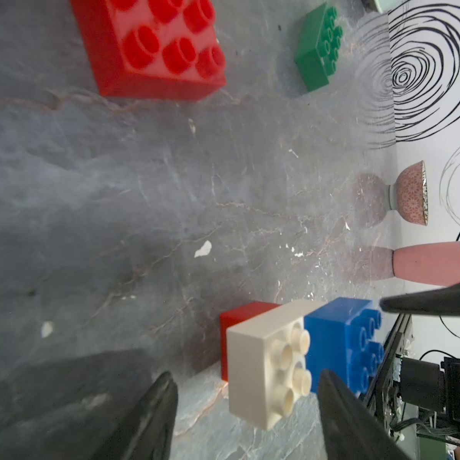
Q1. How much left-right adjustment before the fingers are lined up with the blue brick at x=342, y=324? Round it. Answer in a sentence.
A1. The TCP must translate sideways to align with the blue brick at x=342, y=324, by 4 centimeters right.

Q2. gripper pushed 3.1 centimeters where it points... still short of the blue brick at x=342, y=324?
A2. No

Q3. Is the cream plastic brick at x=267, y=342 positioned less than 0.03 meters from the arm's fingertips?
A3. Yes

